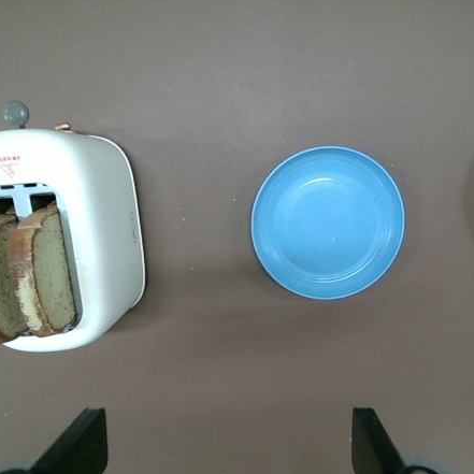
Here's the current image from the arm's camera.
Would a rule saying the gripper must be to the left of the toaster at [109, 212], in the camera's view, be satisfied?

No

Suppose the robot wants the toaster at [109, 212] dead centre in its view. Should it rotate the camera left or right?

Left

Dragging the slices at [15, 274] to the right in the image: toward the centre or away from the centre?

Toward the centre

